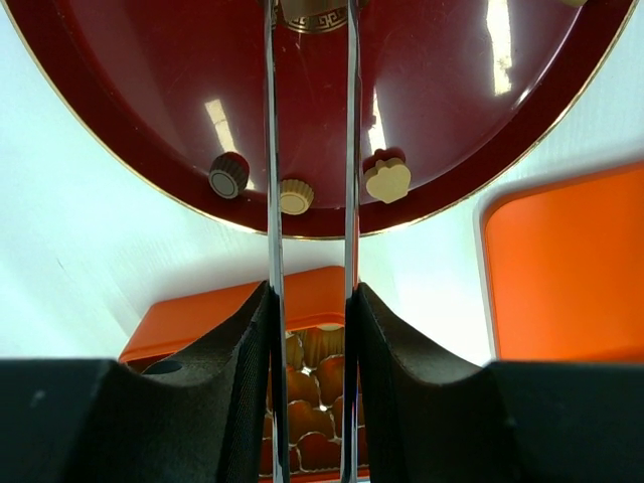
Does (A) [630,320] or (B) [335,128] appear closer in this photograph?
(B) [335,128]

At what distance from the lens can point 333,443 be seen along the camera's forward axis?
13.94 inches

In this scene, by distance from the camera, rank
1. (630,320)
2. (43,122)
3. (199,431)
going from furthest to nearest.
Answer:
(630,320) > (43,122) > (199,431)

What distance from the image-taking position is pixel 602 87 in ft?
0.72

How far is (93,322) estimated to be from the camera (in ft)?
1.11

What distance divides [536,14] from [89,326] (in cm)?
39.1

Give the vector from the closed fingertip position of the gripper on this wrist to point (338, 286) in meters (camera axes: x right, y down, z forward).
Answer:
(0.014, 0.011, 0.122)

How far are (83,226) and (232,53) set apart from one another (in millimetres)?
171

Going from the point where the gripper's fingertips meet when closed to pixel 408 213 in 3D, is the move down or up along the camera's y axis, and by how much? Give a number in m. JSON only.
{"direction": "up", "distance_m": 0.037}

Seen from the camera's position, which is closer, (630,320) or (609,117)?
(609,117)

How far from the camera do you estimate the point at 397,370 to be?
7.1cm

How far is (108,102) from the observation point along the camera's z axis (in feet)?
0.75

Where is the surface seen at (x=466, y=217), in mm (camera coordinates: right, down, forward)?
(97, -17, 267)

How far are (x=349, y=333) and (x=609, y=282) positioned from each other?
25.3 cm

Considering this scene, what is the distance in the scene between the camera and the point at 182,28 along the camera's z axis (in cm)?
21.2

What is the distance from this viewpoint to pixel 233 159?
0.817 feet

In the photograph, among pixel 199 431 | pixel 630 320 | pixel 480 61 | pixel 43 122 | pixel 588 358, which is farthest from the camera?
pixel 588 358

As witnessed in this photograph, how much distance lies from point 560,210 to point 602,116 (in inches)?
2.41

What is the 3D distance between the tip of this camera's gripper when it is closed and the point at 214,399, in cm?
9.6

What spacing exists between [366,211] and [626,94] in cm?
16.1

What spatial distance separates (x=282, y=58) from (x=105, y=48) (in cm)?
10.0

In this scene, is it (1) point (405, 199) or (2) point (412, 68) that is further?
(1) point (405, 199)

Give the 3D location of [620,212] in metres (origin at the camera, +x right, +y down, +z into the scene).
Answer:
(0.196, -0.020, 0.258)

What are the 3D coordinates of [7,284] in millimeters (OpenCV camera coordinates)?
(-258, 33, 319)

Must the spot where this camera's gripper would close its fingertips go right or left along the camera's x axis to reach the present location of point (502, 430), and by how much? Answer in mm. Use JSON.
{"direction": "right", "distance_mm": 19}

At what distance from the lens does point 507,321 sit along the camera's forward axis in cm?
31.2

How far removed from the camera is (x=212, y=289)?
31.1cm
